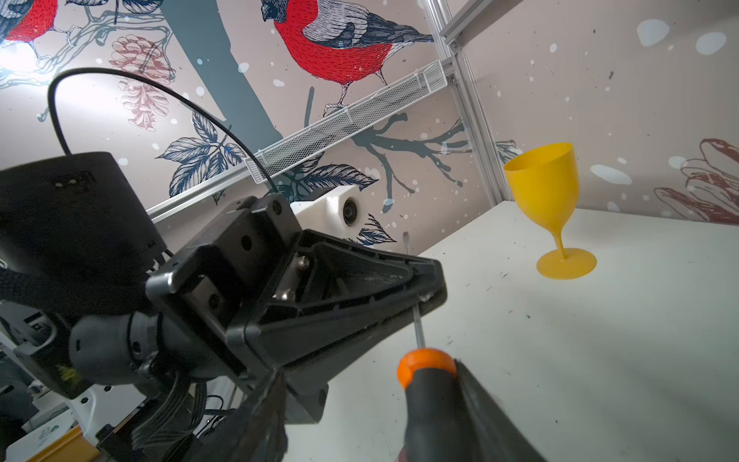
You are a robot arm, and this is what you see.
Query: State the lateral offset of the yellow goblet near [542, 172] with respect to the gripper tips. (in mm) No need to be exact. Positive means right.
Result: 220
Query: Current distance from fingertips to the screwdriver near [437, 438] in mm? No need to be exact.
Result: 32
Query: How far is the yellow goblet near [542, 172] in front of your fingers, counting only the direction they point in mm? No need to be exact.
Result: 252
